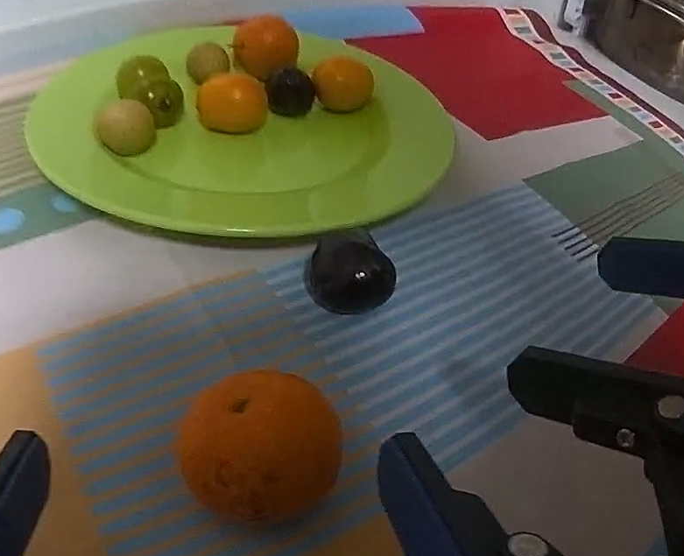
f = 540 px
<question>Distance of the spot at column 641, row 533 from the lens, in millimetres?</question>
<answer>151</answer>
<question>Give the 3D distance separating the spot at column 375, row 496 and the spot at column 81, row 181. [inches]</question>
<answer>6</answer>
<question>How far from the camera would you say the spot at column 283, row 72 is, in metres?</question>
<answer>0.27</answer>
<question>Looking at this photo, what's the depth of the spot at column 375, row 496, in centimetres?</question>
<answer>15</answer>
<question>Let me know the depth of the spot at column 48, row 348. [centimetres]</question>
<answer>16</answer>
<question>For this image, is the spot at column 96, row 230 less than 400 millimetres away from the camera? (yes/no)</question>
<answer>Yes</answer>
